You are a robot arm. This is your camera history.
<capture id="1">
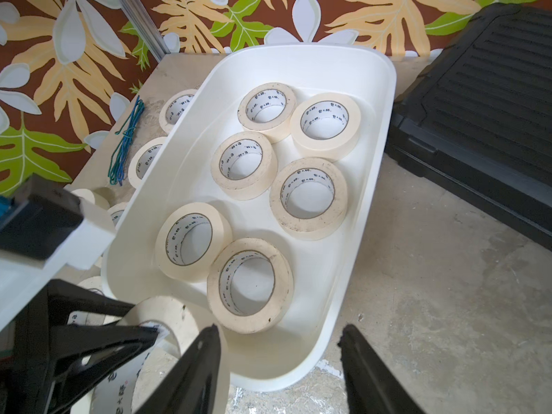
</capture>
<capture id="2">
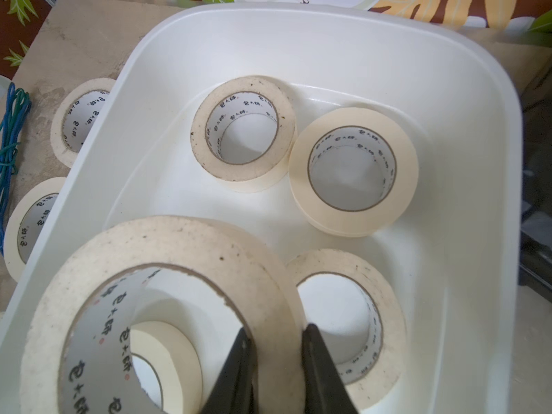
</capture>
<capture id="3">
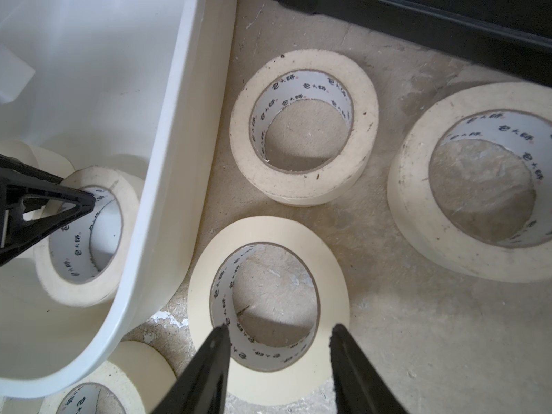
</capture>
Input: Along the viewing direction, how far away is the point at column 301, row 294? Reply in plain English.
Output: 193 mm, roughly.
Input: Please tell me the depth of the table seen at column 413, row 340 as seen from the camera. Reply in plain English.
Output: I'd estimate 168 mm.
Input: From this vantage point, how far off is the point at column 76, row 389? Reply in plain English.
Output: I'd say 191 mm.
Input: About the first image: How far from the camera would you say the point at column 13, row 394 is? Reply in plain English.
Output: Somewhere near 125 mm.
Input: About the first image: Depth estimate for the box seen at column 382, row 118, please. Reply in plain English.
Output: Maybe 303 mm.
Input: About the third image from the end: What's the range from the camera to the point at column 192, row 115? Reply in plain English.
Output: I'd estimate 414 mm.
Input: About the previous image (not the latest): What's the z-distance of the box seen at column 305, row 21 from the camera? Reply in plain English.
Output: Estimated at 206 mm.
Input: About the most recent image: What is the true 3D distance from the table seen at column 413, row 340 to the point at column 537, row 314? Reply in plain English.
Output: approx 80 mm
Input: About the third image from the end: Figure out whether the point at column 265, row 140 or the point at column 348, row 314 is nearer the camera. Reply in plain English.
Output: Going with the point at column 348, row 314.
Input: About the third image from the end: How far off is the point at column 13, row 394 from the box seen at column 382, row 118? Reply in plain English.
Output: 387 mm
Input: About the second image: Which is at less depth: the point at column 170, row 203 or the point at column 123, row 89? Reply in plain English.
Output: Going with the point at column 123, row 89.
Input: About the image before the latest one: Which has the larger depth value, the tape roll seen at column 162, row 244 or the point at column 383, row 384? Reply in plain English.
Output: Probably the point at column 383, row 384.
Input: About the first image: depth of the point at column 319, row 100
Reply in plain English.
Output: Roughly 411 mm.
